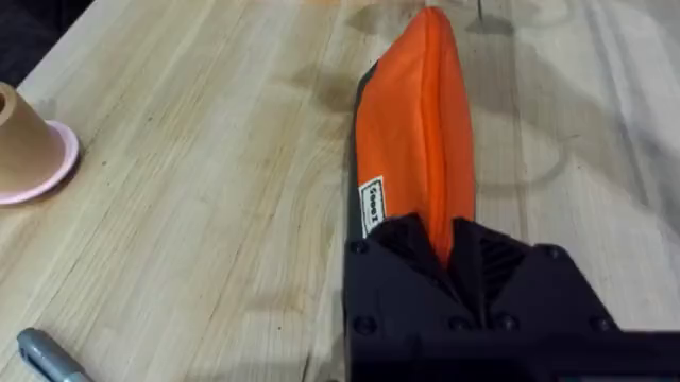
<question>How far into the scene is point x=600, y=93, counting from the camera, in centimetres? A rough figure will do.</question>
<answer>Estimated at 35 cm.</answer>
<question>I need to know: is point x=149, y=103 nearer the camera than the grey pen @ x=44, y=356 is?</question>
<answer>No</answer>
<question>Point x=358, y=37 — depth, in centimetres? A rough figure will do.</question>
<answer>The depth is 39 cm.</answer>
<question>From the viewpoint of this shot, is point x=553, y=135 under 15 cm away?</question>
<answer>No</answer>
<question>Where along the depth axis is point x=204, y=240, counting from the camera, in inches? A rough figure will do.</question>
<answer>I'd say 11 in.</answer>
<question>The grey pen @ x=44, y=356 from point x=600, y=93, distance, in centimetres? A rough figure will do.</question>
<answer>About 47 cm.</answer>
